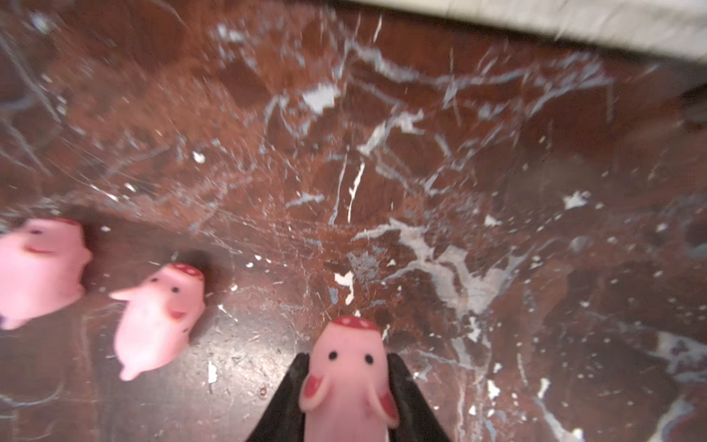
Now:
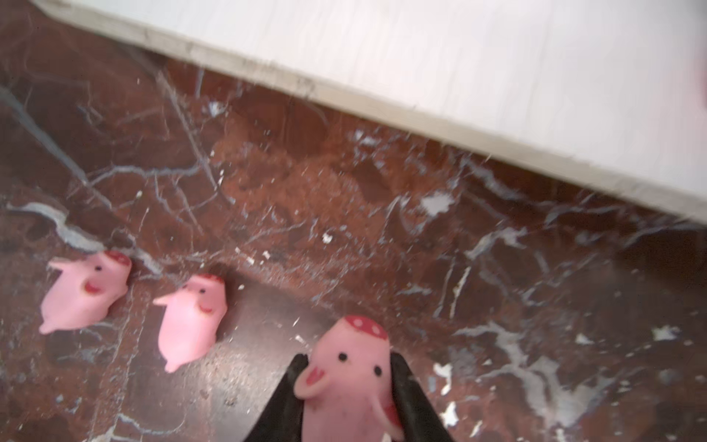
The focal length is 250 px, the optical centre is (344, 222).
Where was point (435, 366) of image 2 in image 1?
[336, 276]
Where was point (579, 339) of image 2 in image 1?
[487, 221]
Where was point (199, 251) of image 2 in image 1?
[49, 196]
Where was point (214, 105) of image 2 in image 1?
[39, 19]
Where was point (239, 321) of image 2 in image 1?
[108, 267]
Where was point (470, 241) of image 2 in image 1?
[362, 135]
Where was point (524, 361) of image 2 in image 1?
[431, 254]
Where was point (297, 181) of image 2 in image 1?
[155, 97]
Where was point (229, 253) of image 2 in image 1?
[85, 193]
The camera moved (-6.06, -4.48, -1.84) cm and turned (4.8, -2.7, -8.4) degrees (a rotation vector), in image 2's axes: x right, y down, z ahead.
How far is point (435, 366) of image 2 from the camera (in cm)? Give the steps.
In image 1: (336, 276)
Lens distortion: small, but non-square pixels can throw off triangulation
Estimated depth ≈ 15.7 cm
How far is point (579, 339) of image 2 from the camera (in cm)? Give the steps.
In image 1: (487, 221)
Lens distortion: small, but non-square pixels can throw off triangulation
Estimated depth ≈ 15.6 cm
